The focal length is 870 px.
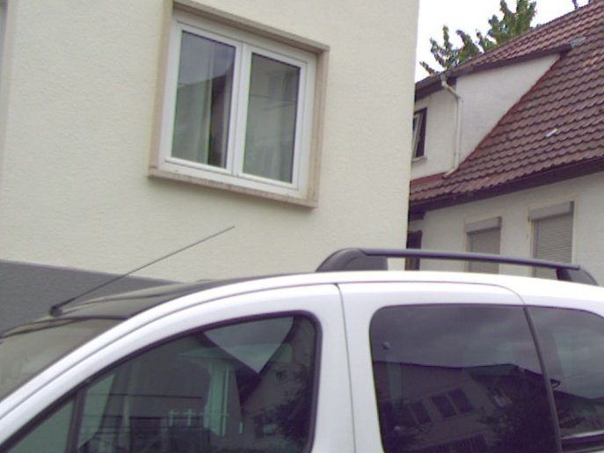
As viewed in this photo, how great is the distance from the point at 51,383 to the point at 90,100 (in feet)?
17.1

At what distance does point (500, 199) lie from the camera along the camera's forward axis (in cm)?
1322

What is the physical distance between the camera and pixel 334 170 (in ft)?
26.2

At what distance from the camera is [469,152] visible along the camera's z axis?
15326 mm

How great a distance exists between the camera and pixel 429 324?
2.90m

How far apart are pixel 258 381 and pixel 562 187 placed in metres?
10.0

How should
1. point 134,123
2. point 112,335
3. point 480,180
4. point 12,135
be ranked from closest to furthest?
point 112,335
point 12,135
point 134,123
point 480,180

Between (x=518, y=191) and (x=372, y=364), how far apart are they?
10.7 m

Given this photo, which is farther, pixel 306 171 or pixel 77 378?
pixel 306 171

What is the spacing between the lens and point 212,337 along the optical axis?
94.4 inches

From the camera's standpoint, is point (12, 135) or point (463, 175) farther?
point (463, 175)

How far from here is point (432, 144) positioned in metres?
15.8

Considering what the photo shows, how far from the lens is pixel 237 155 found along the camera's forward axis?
7555 mm

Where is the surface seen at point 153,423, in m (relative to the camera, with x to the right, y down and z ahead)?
(-0.62, 0.80, 3.71)

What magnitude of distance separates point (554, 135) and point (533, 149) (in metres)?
0.37

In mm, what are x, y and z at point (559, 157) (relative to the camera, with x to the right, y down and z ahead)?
(3512, -909, 11719)

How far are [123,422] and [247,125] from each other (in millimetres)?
4612

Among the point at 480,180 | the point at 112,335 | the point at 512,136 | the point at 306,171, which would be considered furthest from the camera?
the point at 512,136

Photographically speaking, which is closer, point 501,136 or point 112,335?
point 112,335

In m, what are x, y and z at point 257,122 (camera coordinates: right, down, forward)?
(-0.39, -0.88, 8.10)

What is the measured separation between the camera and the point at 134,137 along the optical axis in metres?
7.09

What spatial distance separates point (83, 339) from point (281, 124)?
19.8 ft

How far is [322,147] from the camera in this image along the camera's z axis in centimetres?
781
